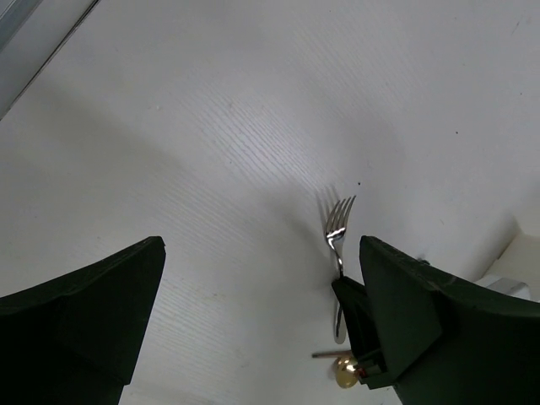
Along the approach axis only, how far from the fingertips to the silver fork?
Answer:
0.114 m.
